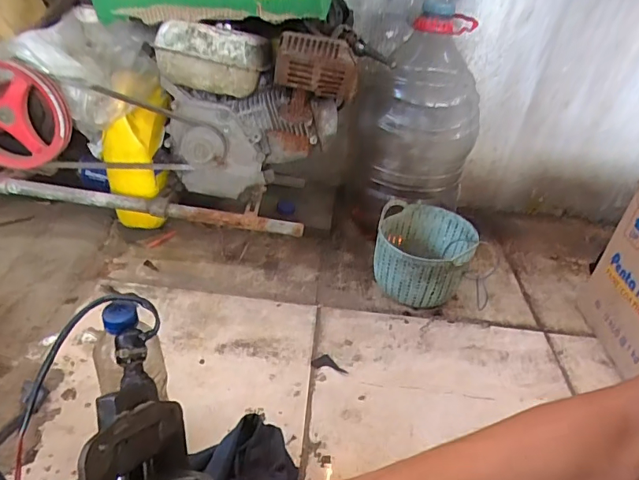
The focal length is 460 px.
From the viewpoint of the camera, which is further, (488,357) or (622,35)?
(622,35)

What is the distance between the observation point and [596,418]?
32.8 centimetres

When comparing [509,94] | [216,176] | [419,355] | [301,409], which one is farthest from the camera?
[509,94]

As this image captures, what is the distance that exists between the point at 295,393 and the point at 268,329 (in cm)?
13.3

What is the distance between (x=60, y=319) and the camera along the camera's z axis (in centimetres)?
73.0

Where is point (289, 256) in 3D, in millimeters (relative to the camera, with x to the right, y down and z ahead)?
(-60, 33, 925)

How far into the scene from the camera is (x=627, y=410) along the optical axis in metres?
0.318

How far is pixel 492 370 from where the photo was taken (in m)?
0.736

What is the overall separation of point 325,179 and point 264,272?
0.372m

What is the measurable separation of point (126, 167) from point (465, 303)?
0.676 meters

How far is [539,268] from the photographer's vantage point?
98.0 cm

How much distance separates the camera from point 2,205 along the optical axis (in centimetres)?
99.2

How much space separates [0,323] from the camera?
0.682 meters

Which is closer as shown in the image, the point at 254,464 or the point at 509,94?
the point at 254,464

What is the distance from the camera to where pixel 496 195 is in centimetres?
115.4

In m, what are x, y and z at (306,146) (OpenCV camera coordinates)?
(-0.023, -0.173, 0.858)

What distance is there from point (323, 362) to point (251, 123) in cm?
44.8

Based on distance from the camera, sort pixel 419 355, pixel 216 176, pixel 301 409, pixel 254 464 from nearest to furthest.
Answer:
pixel 254 464, pixel 301 409, pixel 419 355, pixel 216 176

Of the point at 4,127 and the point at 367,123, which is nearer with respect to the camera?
the point at 4,127

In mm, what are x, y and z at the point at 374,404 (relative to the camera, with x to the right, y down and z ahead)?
(79, 235, 660)

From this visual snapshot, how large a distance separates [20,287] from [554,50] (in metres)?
1.101

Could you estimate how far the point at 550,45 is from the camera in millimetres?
956

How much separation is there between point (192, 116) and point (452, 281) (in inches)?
21.43
